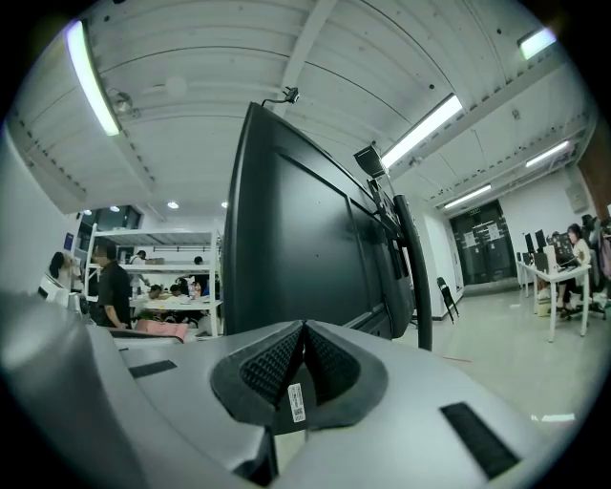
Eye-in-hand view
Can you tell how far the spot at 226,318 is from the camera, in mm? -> 139
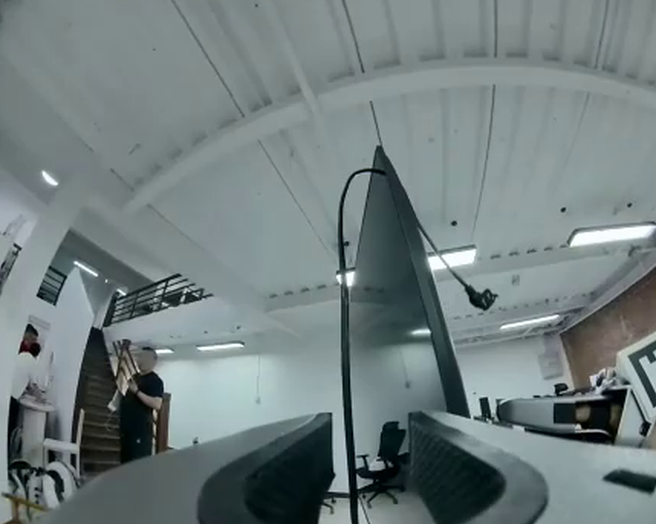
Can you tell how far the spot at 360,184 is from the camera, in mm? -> 1717
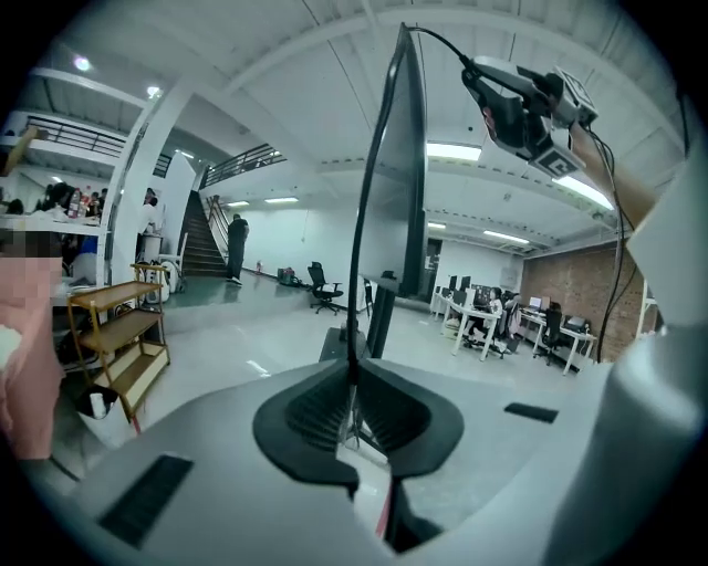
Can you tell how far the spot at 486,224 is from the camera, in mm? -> 3505
